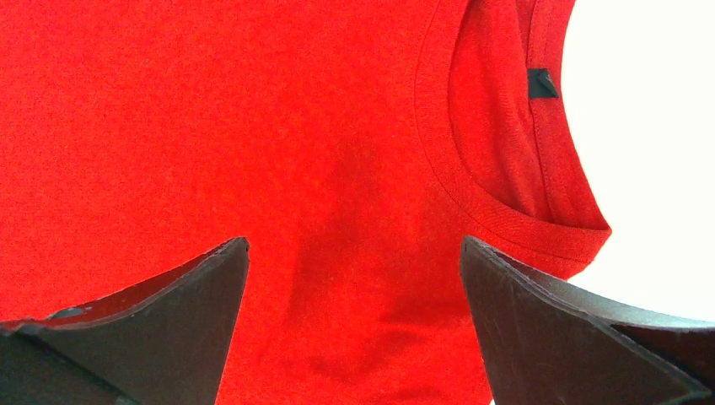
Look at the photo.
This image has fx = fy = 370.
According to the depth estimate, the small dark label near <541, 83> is 197 mm from the camera.
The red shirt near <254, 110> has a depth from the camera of 196 mm.
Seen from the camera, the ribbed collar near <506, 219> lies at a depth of 196 mm.
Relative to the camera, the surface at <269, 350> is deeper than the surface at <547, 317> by 116 mm.
